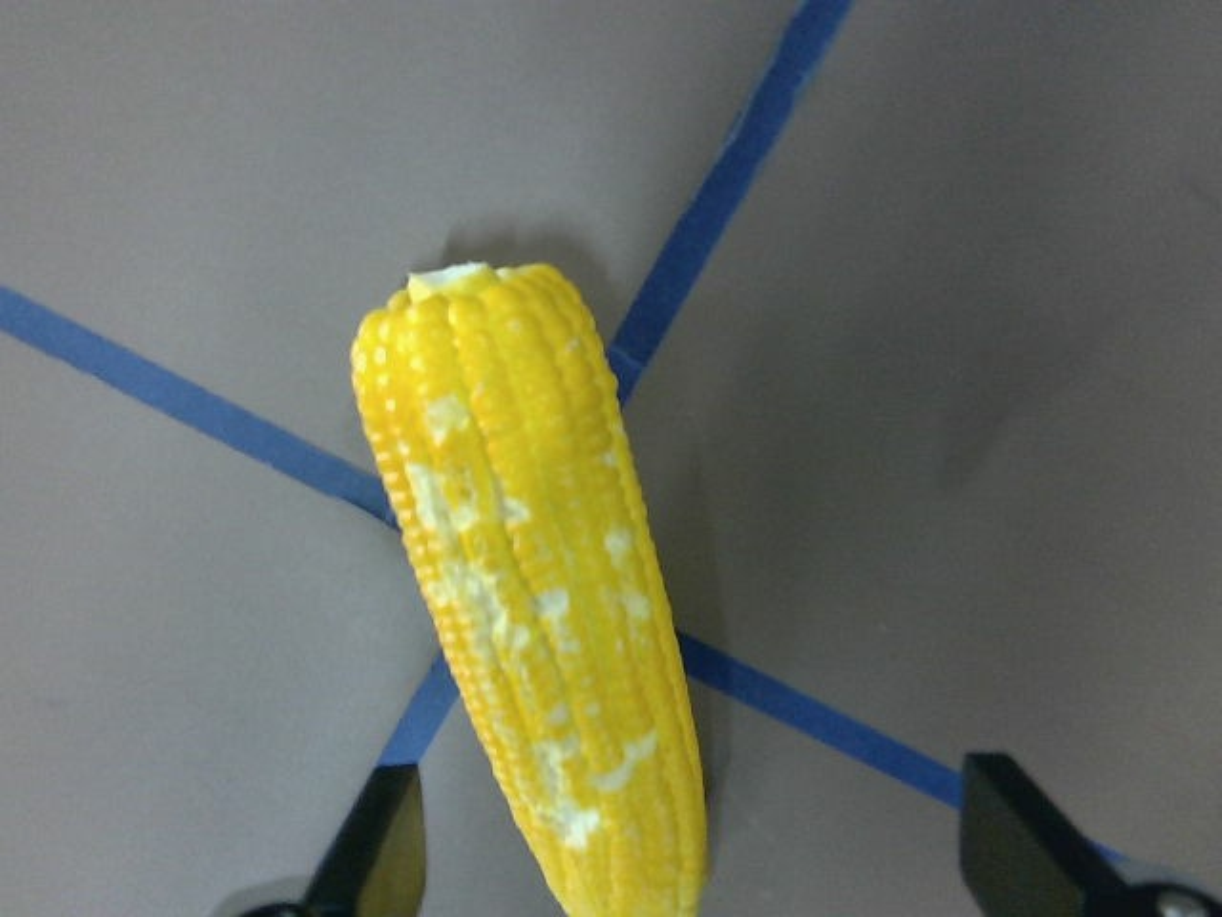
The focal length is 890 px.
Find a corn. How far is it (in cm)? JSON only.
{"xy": [482, 377], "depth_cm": 15.9}
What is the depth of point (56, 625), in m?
0.22
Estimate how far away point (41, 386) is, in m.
0.20
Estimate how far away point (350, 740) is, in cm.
23.3
